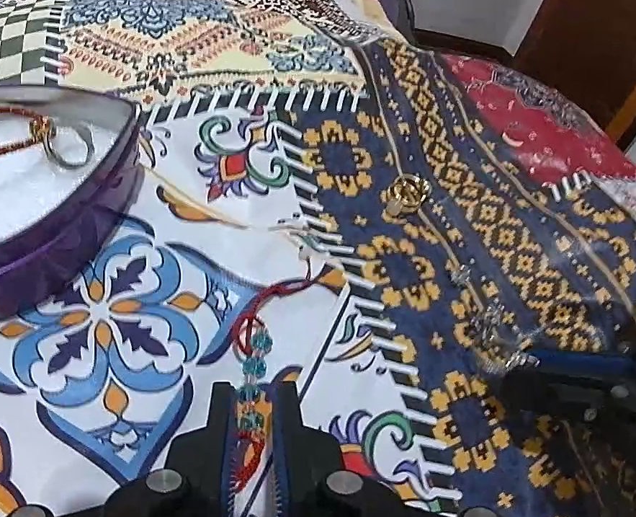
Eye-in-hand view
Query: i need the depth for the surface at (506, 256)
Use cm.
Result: Close to 22.1 centimetres.
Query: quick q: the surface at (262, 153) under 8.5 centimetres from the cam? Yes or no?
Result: No
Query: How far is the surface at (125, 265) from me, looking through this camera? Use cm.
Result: About 14.8 centimetres.
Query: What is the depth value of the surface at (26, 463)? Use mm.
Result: Estimated at 94 millimetres.
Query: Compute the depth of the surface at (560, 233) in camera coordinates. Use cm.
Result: About 22.0 centimetres from the camera.
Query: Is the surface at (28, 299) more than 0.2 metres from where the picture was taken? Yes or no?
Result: No
